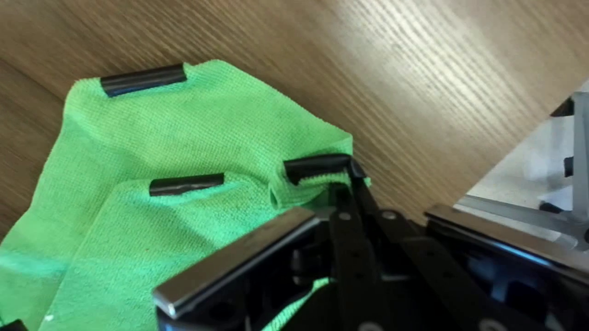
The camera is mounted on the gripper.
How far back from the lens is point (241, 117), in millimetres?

193 millimetres

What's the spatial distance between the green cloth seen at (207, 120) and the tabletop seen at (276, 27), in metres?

0.067 metres

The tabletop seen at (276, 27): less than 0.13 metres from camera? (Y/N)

N

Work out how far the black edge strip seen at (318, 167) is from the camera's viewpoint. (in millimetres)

176 millimetres

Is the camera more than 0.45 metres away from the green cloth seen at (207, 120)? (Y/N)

N

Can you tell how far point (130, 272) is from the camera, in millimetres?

204 millimetres

